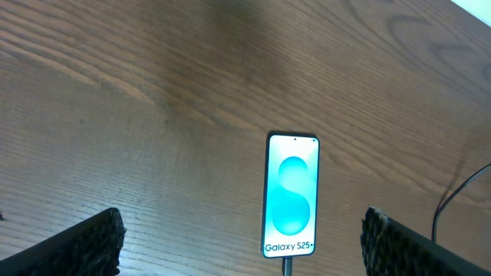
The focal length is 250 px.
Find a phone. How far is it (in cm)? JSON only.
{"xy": [292, 146], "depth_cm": 32.4}
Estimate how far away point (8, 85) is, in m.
0.242
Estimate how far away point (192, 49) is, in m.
0.298
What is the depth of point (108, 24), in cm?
27.1
